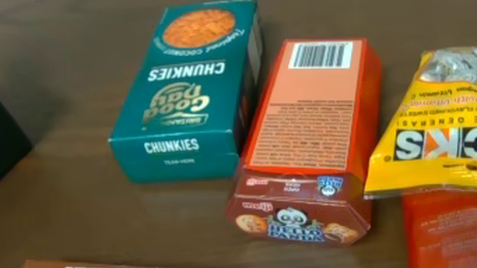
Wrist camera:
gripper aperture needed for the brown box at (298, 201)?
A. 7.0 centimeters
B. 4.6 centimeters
A. 7.0 centimeters
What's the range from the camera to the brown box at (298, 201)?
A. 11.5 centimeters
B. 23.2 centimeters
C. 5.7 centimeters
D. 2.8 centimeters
B. 23.2 centimeters
